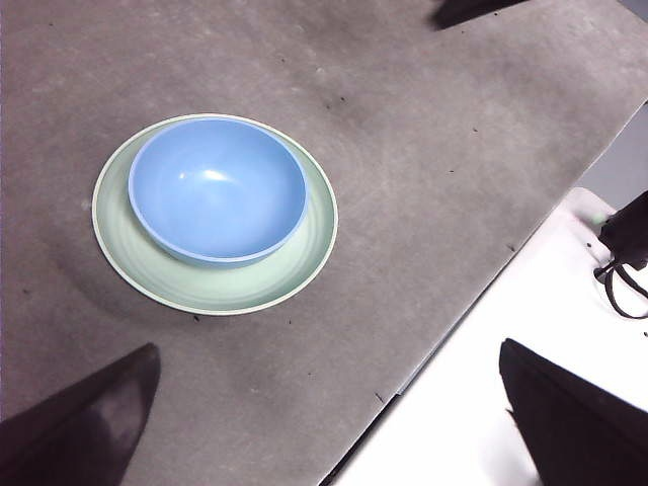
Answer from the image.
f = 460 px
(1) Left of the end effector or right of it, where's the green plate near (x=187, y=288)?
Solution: left
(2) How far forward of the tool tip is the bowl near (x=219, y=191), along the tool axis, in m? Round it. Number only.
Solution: 0.30
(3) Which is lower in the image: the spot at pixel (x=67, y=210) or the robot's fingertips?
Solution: the robot's fingertips
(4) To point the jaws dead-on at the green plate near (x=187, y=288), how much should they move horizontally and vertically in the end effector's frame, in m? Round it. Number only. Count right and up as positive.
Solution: [-0.11, -0.09]
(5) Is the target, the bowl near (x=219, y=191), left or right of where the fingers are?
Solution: left
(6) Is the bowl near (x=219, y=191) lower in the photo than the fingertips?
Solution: no
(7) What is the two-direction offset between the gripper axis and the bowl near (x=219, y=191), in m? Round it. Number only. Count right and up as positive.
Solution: [-0.10, -0.03]
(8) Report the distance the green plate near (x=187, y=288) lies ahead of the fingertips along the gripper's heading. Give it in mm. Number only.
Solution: 222
